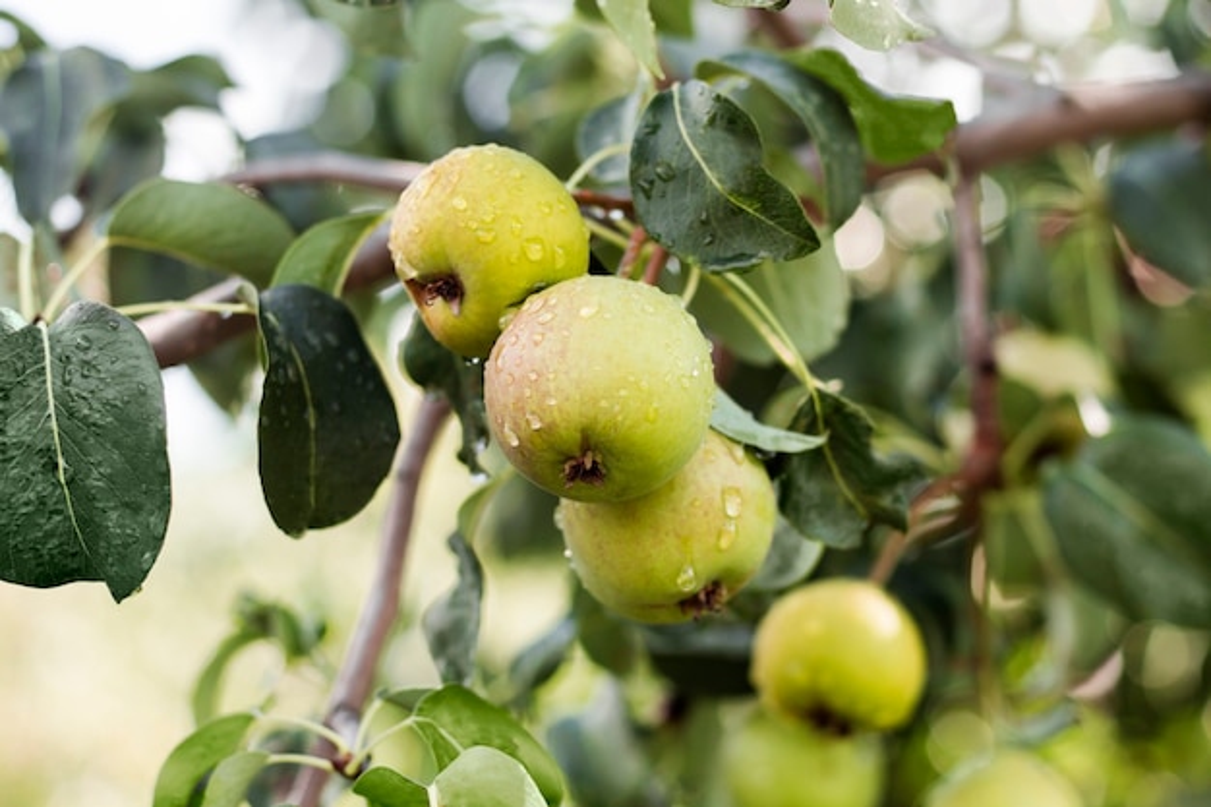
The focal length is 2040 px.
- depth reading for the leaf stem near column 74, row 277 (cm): 57.8
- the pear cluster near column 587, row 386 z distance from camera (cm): 46.7
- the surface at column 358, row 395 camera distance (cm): 54.8
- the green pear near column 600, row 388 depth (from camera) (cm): 46.7
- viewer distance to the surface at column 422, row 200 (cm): 49.5
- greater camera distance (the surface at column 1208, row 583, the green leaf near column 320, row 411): surface at column 1208, row 583
